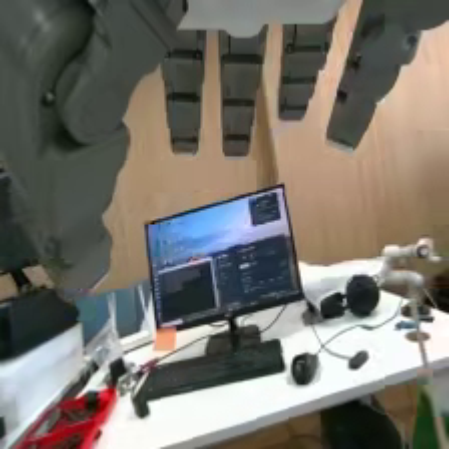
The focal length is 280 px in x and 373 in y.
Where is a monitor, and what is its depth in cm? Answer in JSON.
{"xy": [235, 257], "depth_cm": 99.3}
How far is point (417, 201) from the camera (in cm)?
269.7
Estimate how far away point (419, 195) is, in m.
2.70
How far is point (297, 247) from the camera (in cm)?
250.4
